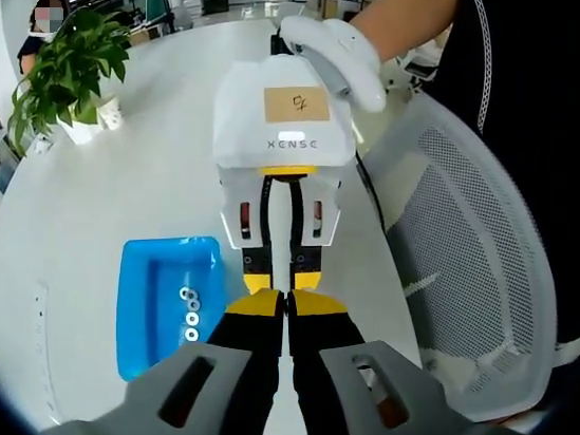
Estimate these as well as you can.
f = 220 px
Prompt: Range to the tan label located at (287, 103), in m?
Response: 0.083 meters

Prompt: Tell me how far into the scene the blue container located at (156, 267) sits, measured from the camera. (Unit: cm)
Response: 24.2 centimeters

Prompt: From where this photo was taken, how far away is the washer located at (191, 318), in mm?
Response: 209 millimeters

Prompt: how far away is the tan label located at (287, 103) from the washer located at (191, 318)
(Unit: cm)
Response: 24.4 centimeters

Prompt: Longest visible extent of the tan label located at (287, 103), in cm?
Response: 2.5 centimeters

